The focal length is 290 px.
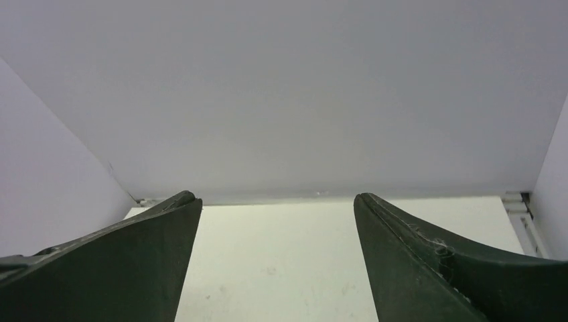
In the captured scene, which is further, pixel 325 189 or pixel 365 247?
pixel 325 189

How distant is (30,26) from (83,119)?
26.7 centimetres

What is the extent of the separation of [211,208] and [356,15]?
67.8cm

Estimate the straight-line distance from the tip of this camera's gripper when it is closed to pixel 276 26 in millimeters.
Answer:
467

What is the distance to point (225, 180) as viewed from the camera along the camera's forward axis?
2.907ft

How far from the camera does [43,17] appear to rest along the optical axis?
636 millimetres

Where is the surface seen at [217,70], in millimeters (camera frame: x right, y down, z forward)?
(-139, -195, 627)

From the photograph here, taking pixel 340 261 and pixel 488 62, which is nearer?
pixel 488 62

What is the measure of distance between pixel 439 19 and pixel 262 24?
30.0cm

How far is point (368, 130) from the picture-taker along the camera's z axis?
2.118ft

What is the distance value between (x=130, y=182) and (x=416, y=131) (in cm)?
92.8

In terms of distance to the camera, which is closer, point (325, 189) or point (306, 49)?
point (306, 49)

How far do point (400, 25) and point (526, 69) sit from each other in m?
0.225

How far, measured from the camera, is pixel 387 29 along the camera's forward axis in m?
0.495

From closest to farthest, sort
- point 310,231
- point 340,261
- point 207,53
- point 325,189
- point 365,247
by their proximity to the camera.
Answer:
1. point 365,247
2. point 207,53
3. point 340,261
4. point 310,231
5. point 325,189

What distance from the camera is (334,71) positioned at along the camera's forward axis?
0.568 meters

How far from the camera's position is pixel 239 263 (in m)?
0.726

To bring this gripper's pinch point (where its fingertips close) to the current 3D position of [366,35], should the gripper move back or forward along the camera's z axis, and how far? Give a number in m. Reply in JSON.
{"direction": "forward", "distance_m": 0.360}

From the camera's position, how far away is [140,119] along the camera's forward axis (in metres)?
0.792

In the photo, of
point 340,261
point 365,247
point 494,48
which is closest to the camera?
point 365,247

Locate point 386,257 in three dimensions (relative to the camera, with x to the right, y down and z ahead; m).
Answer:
(0.039, 0.036, 0.107)

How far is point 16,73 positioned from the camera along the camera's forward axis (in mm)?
771

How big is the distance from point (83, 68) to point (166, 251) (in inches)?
31.43

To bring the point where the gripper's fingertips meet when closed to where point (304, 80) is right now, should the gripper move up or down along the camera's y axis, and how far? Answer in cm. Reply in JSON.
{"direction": "up", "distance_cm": 18.2}

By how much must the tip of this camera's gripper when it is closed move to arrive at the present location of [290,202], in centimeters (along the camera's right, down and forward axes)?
(2.8, 10.4, 69.4)

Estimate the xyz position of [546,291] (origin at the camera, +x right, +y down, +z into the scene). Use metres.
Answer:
(0.043, 0.021, 0.047)

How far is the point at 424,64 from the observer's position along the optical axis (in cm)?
52.1
